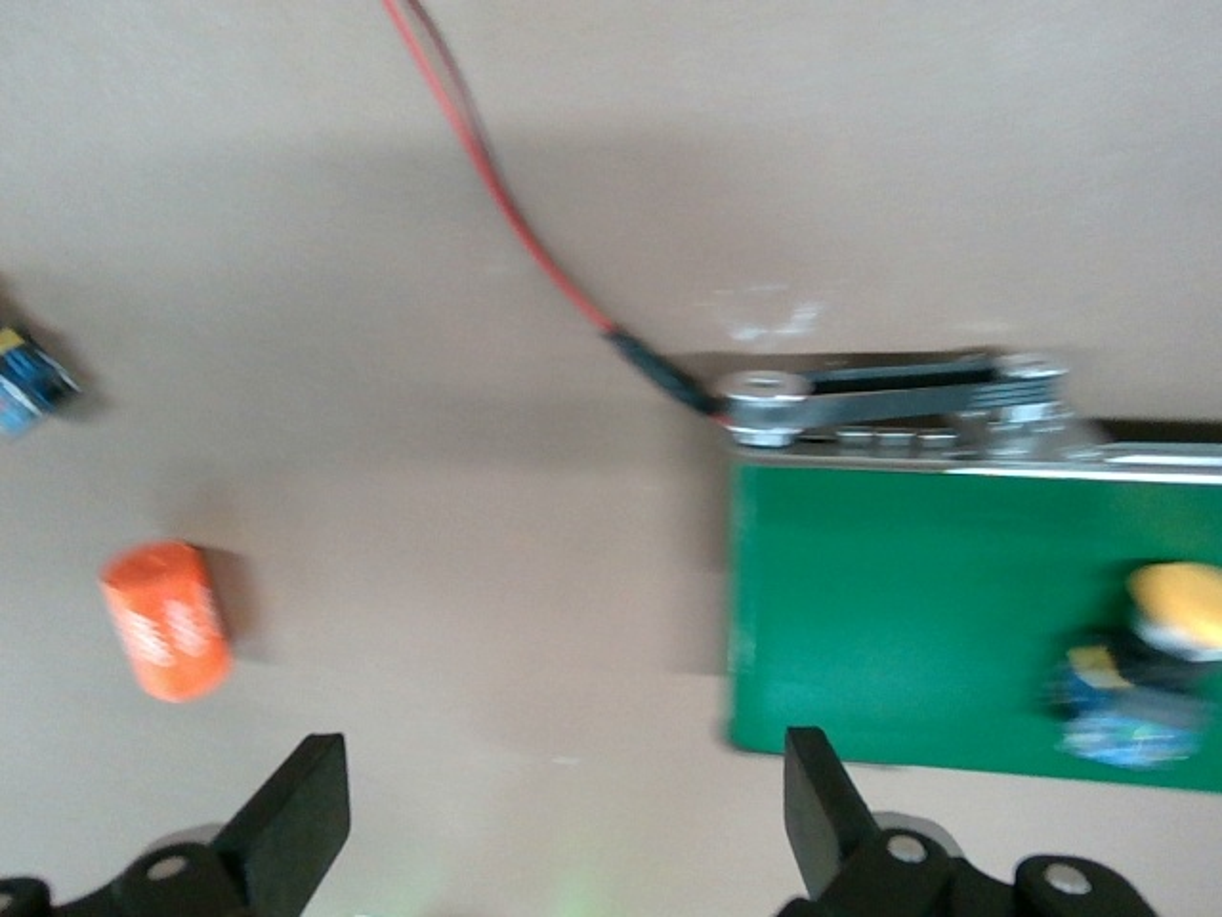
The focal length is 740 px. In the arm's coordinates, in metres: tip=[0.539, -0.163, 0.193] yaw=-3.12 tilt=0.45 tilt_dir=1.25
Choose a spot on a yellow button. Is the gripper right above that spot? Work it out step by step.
Yellow button: pixel (1177, 597)
Going straight down, the gripper lands at: (661, 392)
Offset right in the image ≈ 0.194 m
Offset up in the image ≈ -0.037 m
Image right, in the arm's axes = (cos(yaw), sin(yaw)) = (cos(-3.12), sin(-3.12)) = (-1.000, -0.022)
Image up, in the arm's axes = (-sin(yaw), cos(yaw)) = (0.022, -1.000)
Move = offset right * image right + offset up * image up = 0.194 * (-1.000, -0.022) + (-0.037) * (0.022, -1.000) = (-0.195, 0.033) m
Target = tip + move = (0.539, -0.163) + (-0.195, 0.033) = (0.344, -0.130) m
Distance to move = sqrt((-0.195)^2 + 0.033^2) = 0.198 m
Lined up (within 0.02 m)? 0.198 >= 0.02, so no
